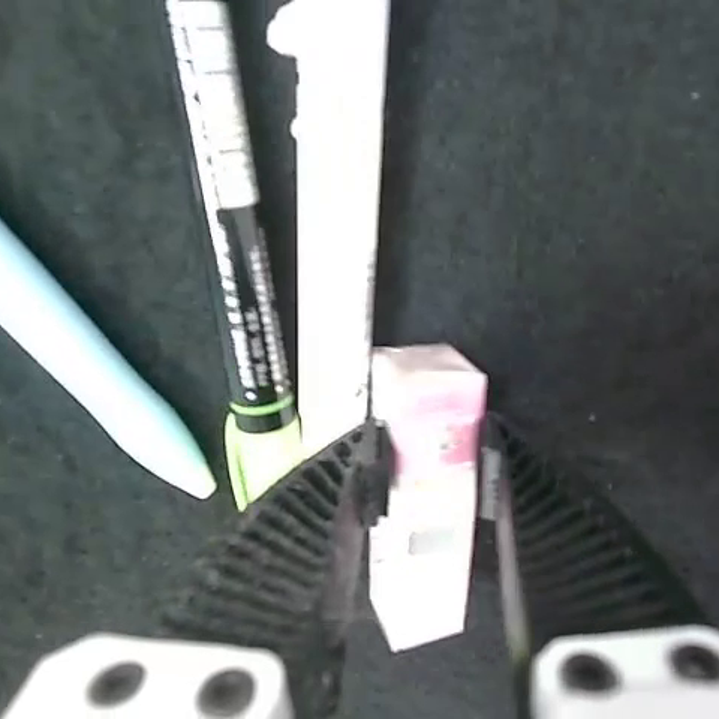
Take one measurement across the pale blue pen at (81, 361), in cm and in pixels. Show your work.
Physical size: about 1.1 cm
Endpoints: (60, 382), (106, 340)
Size in the image = sqrt((106 - 60)^2 + (382 - 340)^2) = 62 px
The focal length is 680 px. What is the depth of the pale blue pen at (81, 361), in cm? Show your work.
Distance from the camera = focal length * physical size / size in the image = 680 * 1.1 / 62 = 12.1 cm
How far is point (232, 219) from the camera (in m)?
0.106
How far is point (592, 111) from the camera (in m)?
0.101
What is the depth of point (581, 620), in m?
0.086
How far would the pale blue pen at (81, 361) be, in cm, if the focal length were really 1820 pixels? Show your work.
Distance from the camera = focal length * physical size / size in the image = 1820 * 1.1 / 62 = 32.3 cm
